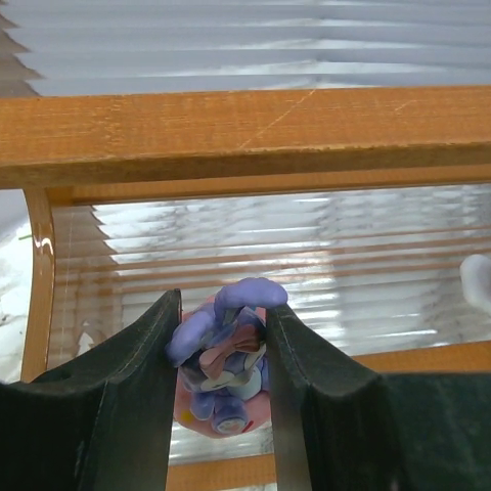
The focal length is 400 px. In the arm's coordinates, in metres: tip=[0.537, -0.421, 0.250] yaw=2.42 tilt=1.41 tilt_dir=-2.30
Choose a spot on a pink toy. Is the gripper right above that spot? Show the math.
Pink toy: at (216, 348)
Spot straight below the gripper: (223, 300)
Offset right in the image ≈ -0.002 m
Offset up in the image ≈ -0.020 m
Image right, in the arm's axes = (cos(yaw), sin(yaw)) = (cos(2.42), sin(2.42)) = (-0.751, 0.661)
Image up, in the arm's axes = (-sin(yaw), cos(yaw)) = (-0.661, -0.751)
Move = offset right * image right + offset up * image up = -0.002 * (-0.751, 0.661) + (-0.020) * (-0.661, -0.751) = (0.015, 0.014) m
Goal = tip + move = (0.537, -0.421) + (0.015, 0.014) = (0.552, -0.407) m
Distance to move = sqrt(0.015^2 + 0.014^2) = 0.021 m
Lined up (within 0.02 m)? 0.021 >= 0.02, so no
